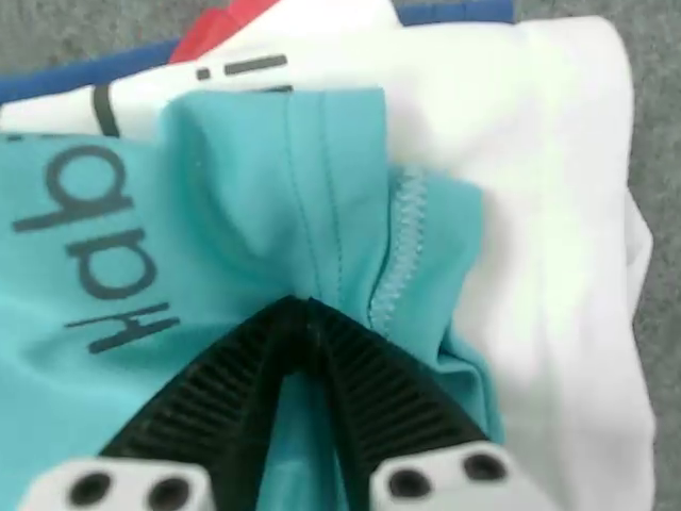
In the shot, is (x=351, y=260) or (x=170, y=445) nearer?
(x=170, y=445)

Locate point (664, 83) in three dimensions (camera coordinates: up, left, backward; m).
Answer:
(0.050, -0.099, -0.145)

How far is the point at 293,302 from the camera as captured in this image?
0.124 m

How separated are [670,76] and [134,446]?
171 mm

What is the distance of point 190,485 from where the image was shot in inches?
2.87

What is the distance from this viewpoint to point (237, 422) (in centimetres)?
9.0

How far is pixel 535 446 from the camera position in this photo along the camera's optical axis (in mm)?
137

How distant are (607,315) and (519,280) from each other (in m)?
0.026

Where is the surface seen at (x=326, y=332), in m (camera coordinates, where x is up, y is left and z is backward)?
(-0.020, 0.002, -0.116)

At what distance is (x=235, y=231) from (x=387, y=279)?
0.040 m

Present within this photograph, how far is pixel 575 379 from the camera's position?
136 millimetres

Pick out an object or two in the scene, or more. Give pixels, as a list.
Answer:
- white shirt [553, 213]
- teal shirt [256, 192]

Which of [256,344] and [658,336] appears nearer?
[256,344]

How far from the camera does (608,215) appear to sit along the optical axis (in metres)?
0.129

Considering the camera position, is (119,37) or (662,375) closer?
(119,37)

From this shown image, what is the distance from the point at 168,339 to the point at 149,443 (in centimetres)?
3.9

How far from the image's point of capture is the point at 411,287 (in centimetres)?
12.4

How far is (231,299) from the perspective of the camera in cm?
12.3
